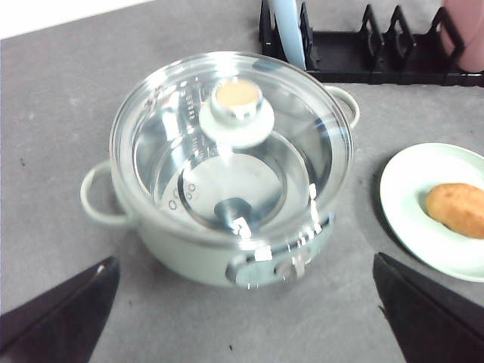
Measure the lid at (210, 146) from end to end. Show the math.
True size ≈ 23.7 cm
Endpoints: (112, 134), (348, 163)
Apparent size = √((348 - 112)² + (163 - 134)²) = 238 px
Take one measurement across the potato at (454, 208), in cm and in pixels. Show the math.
True size ≈ 6.0 cm
Endpoints: (454, 184), (454, 231)
Apparent size = 231 - 184 = 47 px
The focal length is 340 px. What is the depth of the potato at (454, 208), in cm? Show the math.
Distance from the camera = focal length × true size / apparent size = 340 × 6.0 / 47 = 43.4 cm
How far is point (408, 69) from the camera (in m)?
0.599
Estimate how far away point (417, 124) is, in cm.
56.1
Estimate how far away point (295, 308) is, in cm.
39.8
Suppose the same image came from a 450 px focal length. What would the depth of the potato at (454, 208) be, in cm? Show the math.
Distance from the camera = focal length × true size / apparent size = 450 × 6.0 / 47 = 57.4 cm
